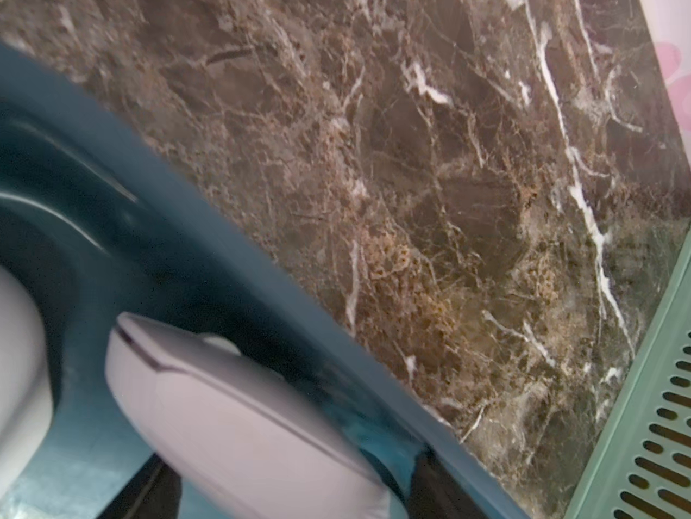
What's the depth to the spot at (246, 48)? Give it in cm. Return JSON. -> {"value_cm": 11.8}
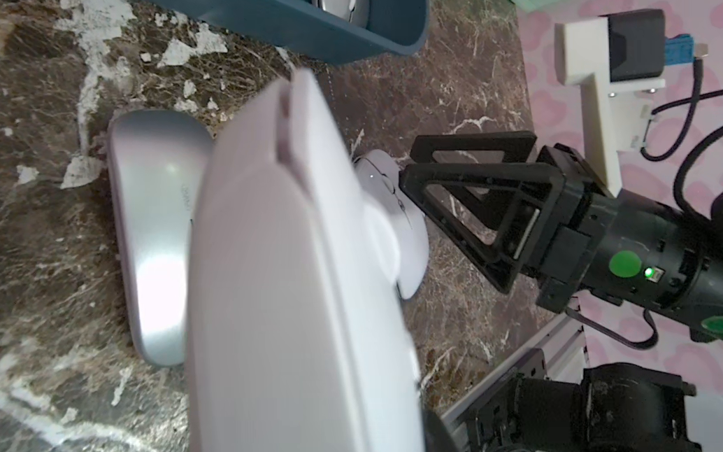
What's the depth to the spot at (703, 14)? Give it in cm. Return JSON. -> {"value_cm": 65.4}
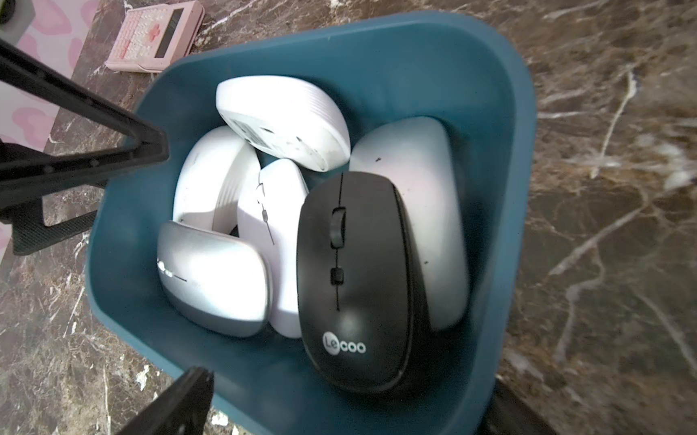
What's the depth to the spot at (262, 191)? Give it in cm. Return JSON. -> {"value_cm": 17.1}
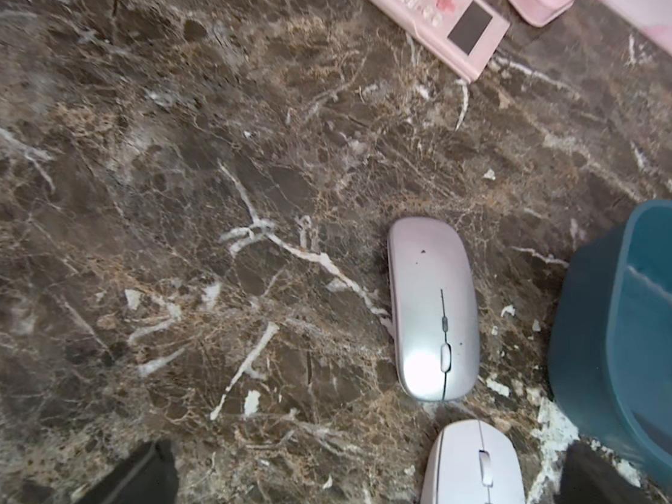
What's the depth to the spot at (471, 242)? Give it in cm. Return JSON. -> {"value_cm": 29.5}
